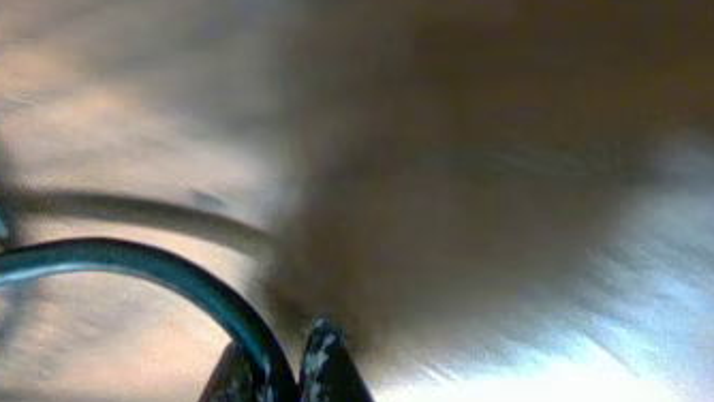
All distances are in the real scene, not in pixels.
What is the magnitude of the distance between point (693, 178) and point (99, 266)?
0.244 ft

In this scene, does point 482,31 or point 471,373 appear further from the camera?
point 471,373

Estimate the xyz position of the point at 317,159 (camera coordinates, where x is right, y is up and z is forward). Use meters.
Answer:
(-0.005, 0.005, 0.076)

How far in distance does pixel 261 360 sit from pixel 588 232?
40 millimetres

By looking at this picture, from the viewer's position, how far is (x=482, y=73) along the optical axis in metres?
0.065

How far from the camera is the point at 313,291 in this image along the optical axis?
8.9 centimetres

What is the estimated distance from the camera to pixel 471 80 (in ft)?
0.214

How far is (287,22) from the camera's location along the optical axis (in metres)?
0.067

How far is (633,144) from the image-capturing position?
65 mm

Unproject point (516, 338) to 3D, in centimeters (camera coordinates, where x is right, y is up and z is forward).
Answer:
(1.8, -1.6, 8.4)

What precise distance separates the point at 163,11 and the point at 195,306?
0.148ft

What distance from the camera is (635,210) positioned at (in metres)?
0.069

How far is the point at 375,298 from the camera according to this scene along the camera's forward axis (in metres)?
0.087

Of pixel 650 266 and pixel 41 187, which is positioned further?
pixel 41 187

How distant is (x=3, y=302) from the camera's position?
0.377ft

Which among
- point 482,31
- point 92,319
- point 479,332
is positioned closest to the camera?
point 482,31

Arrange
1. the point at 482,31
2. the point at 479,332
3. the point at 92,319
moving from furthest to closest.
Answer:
1. the point at 92,319
2. the point at 479,332
3. the point at 482,31

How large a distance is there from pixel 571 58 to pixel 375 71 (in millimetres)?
18

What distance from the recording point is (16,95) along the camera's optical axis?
8.4 cm

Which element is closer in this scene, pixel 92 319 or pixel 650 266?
pixel 650 266

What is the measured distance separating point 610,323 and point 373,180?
0.029m

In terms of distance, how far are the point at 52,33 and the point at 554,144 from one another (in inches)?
2.20

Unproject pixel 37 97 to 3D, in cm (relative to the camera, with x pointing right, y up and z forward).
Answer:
(-4.0, 1.3, 8.3)
